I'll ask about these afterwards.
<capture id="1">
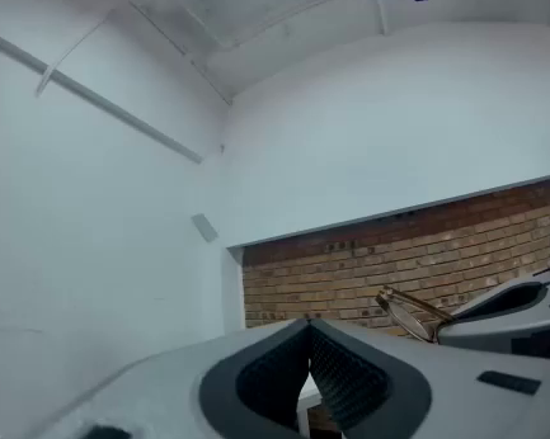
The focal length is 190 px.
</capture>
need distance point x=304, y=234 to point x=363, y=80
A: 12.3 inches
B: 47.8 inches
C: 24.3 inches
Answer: B
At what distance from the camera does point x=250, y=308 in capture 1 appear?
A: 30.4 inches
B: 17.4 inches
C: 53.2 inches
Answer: C
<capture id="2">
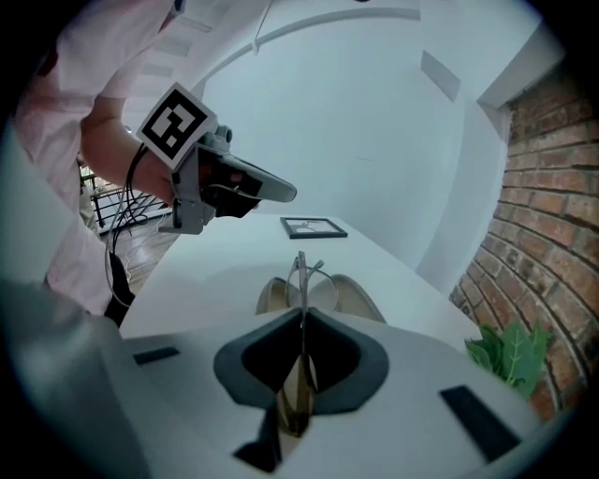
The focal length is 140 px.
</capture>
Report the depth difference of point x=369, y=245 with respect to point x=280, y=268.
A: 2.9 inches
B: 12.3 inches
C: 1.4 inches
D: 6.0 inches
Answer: D
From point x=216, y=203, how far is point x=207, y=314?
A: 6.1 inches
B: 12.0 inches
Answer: A
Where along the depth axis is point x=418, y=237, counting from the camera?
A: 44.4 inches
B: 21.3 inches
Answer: B
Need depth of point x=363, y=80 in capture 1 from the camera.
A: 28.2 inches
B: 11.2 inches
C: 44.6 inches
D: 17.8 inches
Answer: C
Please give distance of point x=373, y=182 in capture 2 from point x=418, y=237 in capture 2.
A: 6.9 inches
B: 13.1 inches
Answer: B
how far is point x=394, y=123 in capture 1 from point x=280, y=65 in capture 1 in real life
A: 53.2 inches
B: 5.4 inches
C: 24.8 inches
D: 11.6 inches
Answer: A
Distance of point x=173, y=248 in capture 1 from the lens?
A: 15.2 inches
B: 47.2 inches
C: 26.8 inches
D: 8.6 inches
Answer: B
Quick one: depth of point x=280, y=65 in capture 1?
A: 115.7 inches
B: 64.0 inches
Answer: B
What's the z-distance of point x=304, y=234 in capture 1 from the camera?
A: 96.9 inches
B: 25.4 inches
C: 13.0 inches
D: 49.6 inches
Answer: D
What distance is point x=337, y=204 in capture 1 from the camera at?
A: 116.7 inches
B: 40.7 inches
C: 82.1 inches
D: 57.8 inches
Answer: B
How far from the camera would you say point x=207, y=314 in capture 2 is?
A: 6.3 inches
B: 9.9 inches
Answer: A
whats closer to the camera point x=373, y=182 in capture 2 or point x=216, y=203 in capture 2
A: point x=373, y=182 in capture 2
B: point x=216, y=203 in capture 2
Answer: B
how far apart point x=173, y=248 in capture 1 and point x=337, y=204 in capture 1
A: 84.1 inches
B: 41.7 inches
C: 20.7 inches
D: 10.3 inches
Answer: B
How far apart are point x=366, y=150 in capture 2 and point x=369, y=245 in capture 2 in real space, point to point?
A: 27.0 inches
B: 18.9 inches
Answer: B
